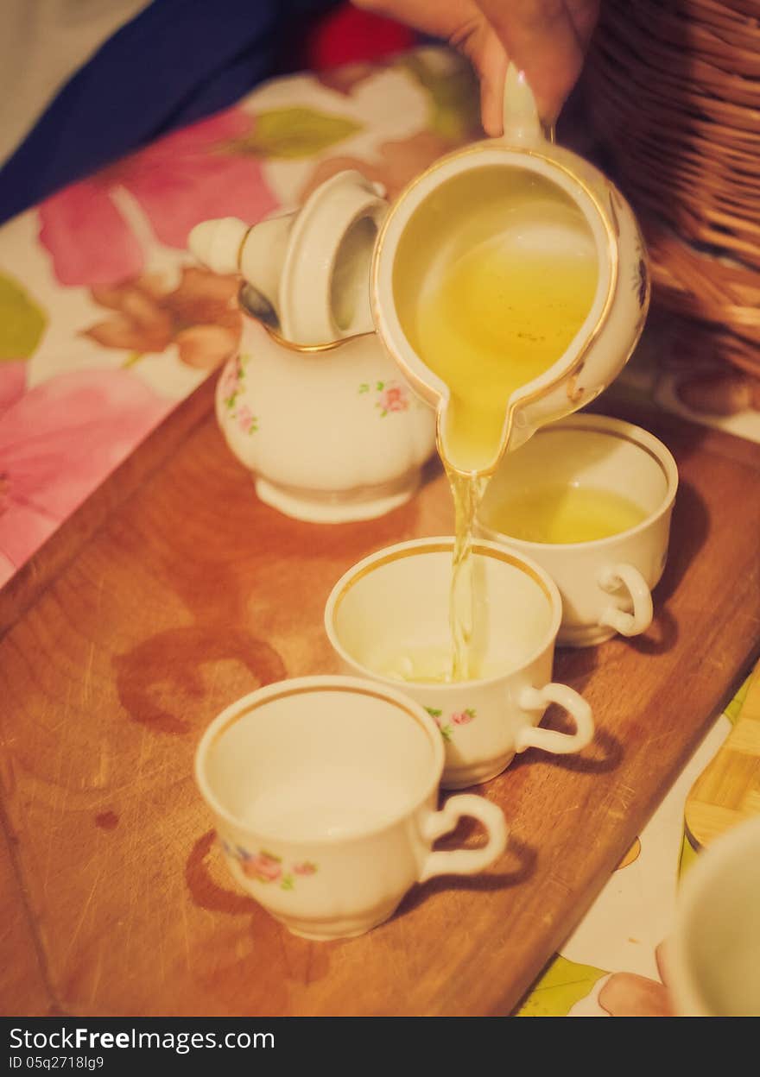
- Let me know the depth of the white teacup at x=333, y=802.
A: 64 cm B: 126 cm
- A
- Say the depth of the teapot lid at x=307, y=257.
A: 117 cm B: 39 cm C: 67 cm D: 202 cm
- C
- Would you say the spot at x=190, y=513 is behind the spot at x=604, y=723, depth-wise, from the camera's view?
A: No B: Yes
- B
- From where this photo was taken, how far away is the spot at x=138, y=354?
A: 148 cm B: 85 cm C: 259 cm D: 49 cm
- B
- Guess how far the spot at x=113, y=349 is from the lens.
A: 85 cm B: 161 cm C: 579 cm D: 306 cm
- A
